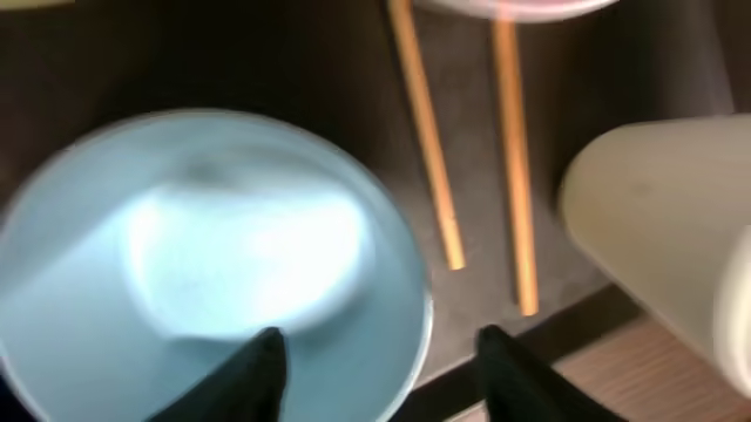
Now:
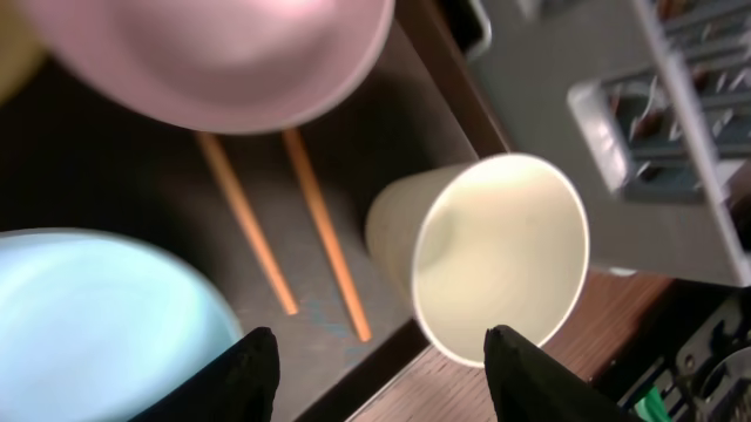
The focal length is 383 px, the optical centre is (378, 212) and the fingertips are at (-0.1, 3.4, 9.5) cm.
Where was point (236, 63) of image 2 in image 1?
out of view
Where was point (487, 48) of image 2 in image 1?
out of view
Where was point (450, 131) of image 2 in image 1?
[705, 70]
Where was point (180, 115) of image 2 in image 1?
out of view
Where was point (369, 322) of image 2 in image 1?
[538, 296]
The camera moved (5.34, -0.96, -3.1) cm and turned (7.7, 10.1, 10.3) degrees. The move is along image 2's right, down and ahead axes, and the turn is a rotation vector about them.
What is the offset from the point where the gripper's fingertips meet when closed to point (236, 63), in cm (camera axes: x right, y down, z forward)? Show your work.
Same point in image 1: out of view, so can't triangulate
Estimated depth ≈ 16.5 cm
Right of the camera = (x − centre x) × depth ÷ focal length = (236 − 378) × 16.5 ÷ 383 = -6.1 cm
Down from the camera = (y − centre y) × depth ÷ focal length = (63 − 212) × 16.5 ÷ 383 = -6.4 cm
From the fingertips = (right, down, depth) − fingertips = (-6.1, -6.4, 16.5) − (-0.1, 3.4, 9.5) = (-6.0, -9.8, 7.0) cm
Between the fingers? no
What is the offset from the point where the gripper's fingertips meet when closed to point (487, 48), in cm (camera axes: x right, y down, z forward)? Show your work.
Same point in image 1: out of view, so can't triangulate
Estimated depth ≈ 18.5 cm
Right of the camera = (x − centre x) × depth ÷ focal length = (487 − 378) × 18.5 ÷ 383 = 5.3 cm
Down from the camera = (y − centre y) × depth ÷ focal length = (48 − 212) × 18.5 ÷ 383 = -7.9 cm
From the fingertips = (right, down, depth) − fingertips = (5.3, -7.9, 18.5) − (-0.1, 3.4, 9.5) = (5.4, -11.3, 9.0) cm
Between the fingers? no
